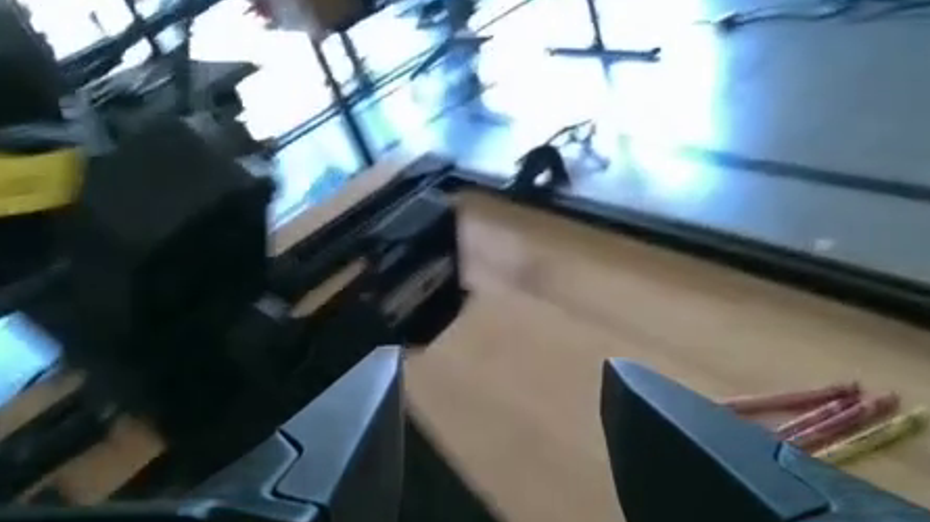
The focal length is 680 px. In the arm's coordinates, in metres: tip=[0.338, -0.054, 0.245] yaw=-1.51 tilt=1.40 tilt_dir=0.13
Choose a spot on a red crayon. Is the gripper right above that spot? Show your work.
Red crayon: pixel (780, 401)
Going straight down, the gripper lands: below the image
Error right in the image ≈ 0.096 m
Error up in the image ≈ 0.211 m
Image right, in the arm's axes = (cos(yaw), sin(yaw)) = (cos(-1.51), sin(-1.51)) = (0.061, -0.998)
Image up, in the arm's axes = (-sin(yaw), cos(yaw)) = (0.998, 0.061)
Move = error right * image right + error up * image up = 0.096 * (0.061, -0.998) + 0.211 * (0.998, 0.061) = (0.216, -0.083) m
Goal = tip + move = (0.338, -0.054) + (0.216, -0.083) = (0.554, -0.137) m
Distance to move = sqrt(0.216^2 + (-0.083)^2) = 0.231 m
Lined up (within 0.02 m)? 0.231 >= 0.02, so no
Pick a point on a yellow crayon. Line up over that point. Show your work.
Yellow crayon: pixel (905, 424)
Going straight down, the gripper lands: below the image
Error right in the image ≈ 0.146 m
Error up in the image ≈ 0.175 m
Image right, in the arm's axes = (cos(yaw), sin(yaw)) = (cos(-1.51), sin(-1.51)) = (0.061, -0.998)
Image up, in the arm's axes = (-sin(yaw), cos(yaw)) = (0.998, 0.061)
Move = error right * image right + error up * image up = 0.146 * (0.061, -0.998) + 0.175 * (0.998, 0.061) = (0.184, -0.135) m
Goal = tip + move = (0.338, -0.054) + (0.184, -0.135) = (0.522, -0.189) m
Distance to move = sqrt(0.184^2 + (-0.135)^2) = 0.228 m
Lined up before moving (within 0.02 m)? 0.228 >= 0.02, so no
